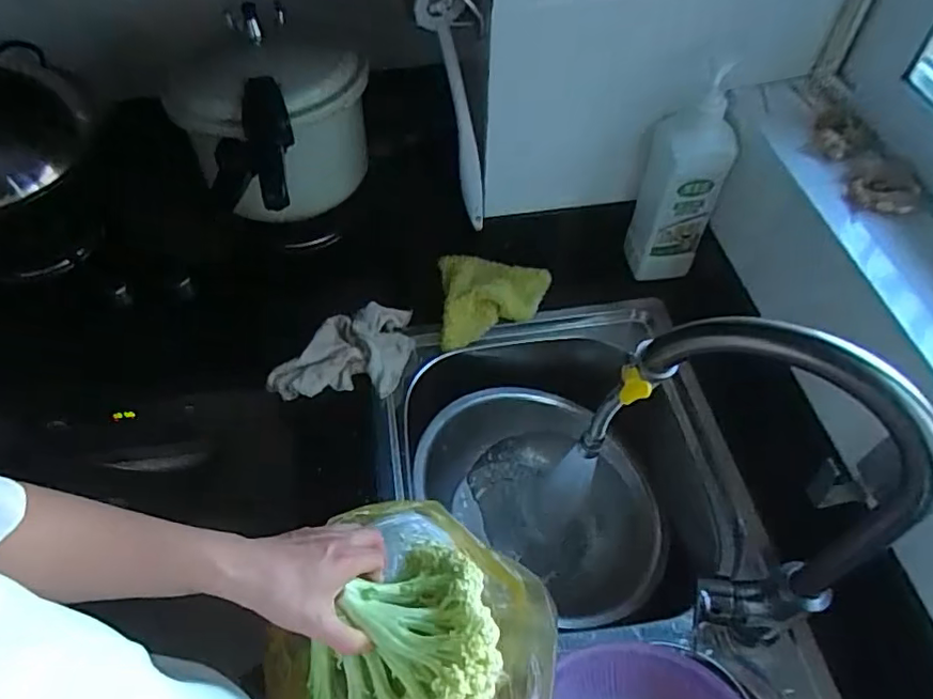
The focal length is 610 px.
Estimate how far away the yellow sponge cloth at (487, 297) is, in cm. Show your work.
Opposite edges: (441, 284), (550, 284)
True size ≈ 15.1 cm
Apparent size = 550 - 441 = 109 px
Distance = focal length · true size / apparent size = 610 · 15.1 / 109 = 84.5 cm
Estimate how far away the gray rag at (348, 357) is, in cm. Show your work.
Opposite edges: (270, 373), (405, 369)
True size ≈ 18.0 cm
Apparent size = √((405 - 270)² + (373 - 369)²) = 135 px
Distance = focal length · true size / apparent size = 610 · 18.0 / 135 = 81.3 cm
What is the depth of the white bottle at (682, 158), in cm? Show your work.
Opposite edges: (721, 62), (663, 279)
True size ≈ 27.5 cm
Apparent size = √((721 - 663)² + (279 - 62)²) = 225 px
Distance = focal length · true size / apparent size = 610 · 27.5 / 225 = 74.6 cm
